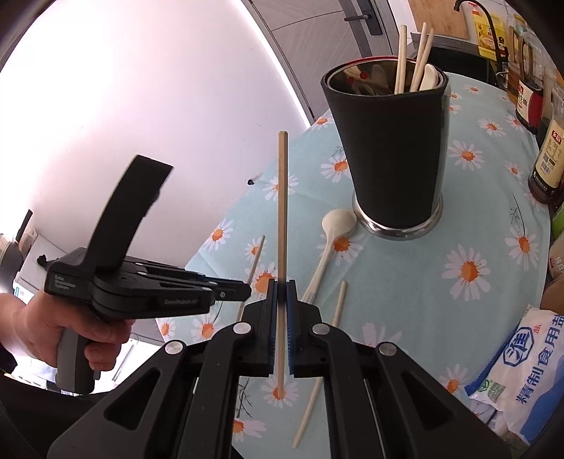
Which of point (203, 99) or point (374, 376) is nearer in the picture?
point (374, 376)

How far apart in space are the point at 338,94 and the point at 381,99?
0.032 metres

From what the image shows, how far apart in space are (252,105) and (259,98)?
7.4 centimetres

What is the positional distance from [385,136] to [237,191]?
1564 mm

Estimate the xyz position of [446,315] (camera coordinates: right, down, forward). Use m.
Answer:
(0.159, 0.077, 0.151)

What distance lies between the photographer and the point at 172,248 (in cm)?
148.3

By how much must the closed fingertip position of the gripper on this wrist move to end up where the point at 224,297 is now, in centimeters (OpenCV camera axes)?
(-5.0, 1.9, 5.2)

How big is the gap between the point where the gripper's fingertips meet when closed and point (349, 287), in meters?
0.113

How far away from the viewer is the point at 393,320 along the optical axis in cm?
17.6

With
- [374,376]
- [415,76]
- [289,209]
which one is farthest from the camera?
[289,209]

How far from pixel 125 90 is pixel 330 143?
1.227m

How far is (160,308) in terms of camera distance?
10.9 cm

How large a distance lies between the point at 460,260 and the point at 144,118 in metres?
1.430

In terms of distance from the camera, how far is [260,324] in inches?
3.30

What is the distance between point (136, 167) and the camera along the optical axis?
0.108 meters

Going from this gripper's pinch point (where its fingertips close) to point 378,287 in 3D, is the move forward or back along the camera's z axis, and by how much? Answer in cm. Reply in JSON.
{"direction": "forward", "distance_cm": 7.0}

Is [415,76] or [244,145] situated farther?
[244,145]

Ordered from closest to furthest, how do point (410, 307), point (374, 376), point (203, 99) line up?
point (374, 376), point (410, 307), point (203, 99)

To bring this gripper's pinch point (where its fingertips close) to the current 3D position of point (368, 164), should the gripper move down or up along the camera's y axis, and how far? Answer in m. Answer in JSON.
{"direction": "up", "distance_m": 0.094}

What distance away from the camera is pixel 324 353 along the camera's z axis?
0.230ft

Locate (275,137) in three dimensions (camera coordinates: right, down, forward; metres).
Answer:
(-0.035, -0.765, 1.588)

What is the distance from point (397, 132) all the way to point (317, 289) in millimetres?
172

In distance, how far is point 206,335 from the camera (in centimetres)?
25.7

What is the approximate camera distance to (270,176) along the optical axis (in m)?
0.366

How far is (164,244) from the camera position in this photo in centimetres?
142.2

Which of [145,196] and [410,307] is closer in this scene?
[145,196]

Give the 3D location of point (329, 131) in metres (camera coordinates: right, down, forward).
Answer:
(0.094, -0.192, 0.365)
